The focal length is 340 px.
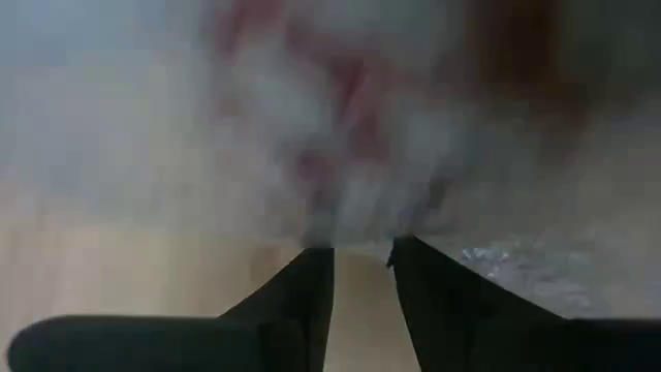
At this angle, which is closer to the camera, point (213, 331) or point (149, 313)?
point (213, 331)

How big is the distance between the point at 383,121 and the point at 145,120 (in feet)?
0.31

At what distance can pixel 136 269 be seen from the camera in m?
0.12

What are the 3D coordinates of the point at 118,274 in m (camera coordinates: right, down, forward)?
(-0.079, 0.032, 0.123)

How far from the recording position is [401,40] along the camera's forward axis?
0.12 meters

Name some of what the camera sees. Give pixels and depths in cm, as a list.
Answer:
- wrap [362, 155]: 12.1 cm

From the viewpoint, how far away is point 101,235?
127mm

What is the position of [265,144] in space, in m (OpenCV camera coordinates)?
(-0.025, -0.017, 0.128)

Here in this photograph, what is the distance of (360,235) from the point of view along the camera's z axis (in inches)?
4.86

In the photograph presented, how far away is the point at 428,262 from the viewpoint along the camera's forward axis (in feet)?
0.27

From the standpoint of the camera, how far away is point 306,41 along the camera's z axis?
0.12 m

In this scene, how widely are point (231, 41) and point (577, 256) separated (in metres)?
0.15

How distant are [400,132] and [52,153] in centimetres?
13.8

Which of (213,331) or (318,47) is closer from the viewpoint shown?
(213,331)

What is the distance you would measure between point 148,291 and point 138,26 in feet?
0.35

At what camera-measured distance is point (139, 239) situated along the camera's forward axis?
0.13 meters

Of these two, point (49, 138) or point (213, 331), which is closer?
point (213, 331)

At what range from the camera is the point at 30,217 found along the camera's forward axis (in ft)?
0.42
